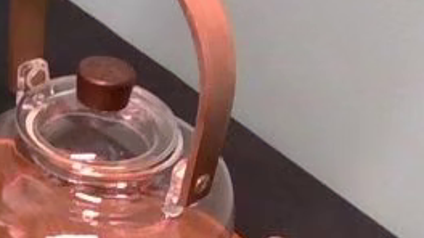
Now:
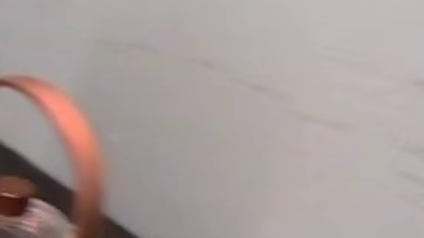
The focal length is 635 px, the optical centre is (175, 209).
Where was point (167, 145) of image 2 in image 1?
[282, 11]
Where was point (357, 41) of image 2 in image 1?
out of view
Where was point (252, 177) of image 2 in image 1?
[395, 55]
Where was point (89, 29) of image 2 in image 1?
out of view
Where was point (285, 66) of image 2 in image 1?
out of view
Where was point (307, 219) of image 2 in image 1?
out of view
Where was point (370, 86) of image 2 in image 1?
out of view
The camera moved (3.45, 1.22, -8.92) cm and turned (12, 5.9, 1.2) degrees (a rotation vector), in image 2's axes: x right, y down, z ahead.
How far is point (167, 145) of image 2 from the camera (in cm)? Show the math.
Match in image 1: (282, 11)
Lens distortion: small
With the camera's turn undone = (282, 11) rotated by (-12, -5.9, -1.2) degrees = (210, 150)
Parallax in x = 210 - 167 = 43 px
Pixels from centre = 210 - 175 = 35 px
Depth = (focal length · move right - pixels from centre · move ahead) / parallax = (635 · 3.45 - 35 · (-8.92)) / 43 = (2190.75 - (-312.2)) / 43 = 2502.95 / 43 = 58.2 cm
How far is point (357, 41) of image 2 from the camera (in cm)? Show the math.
Match in image 1: out of view, so can't triangulate
Estimated depth ≈ 44.0 cm
